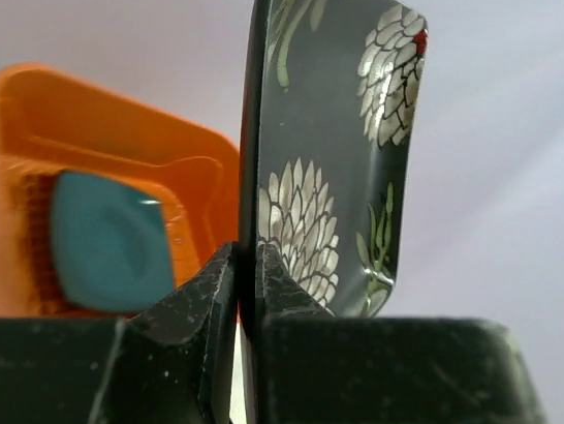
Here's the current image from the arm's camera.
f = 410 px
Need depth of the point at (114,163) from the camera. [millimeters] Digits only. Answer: 558
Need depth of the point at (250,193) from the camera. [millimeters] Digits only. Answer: 131
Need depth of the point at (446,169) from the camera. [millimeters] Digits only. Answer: 907
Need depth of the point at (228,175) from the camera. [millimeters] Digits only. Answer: 634
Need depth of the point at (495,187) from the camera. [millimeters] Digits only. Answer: 852
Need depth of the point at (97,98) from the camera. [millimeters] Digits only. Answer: 437
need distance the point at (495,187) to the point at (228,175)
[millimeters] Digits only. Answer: 568
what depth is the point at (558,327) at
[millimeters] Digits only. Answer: 769
